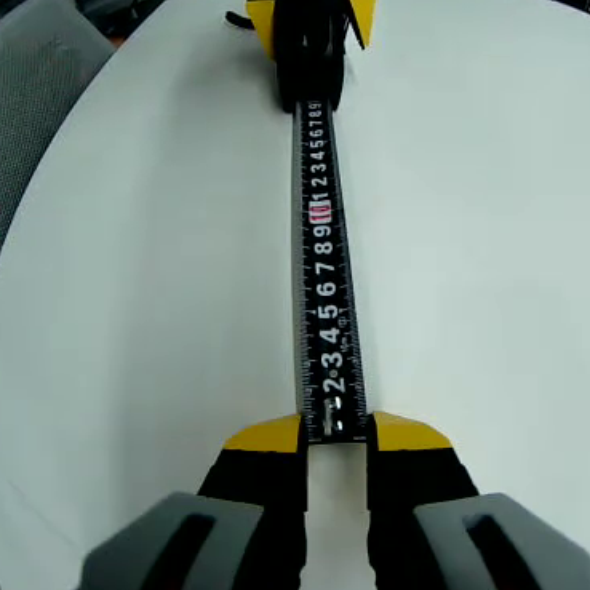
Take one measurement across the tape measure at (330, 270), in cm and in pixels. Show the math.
Real span ≈ 2.2 cm
Opposite edges: (297, 274), (349, 269)
Span in the image = sqrt((349 - 297)^2 + (274 - 269)^2) = 52 px
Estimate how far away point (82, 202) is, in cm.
18.6
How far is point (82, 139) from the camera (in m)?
0.222
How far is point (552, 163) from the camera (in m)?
0.200
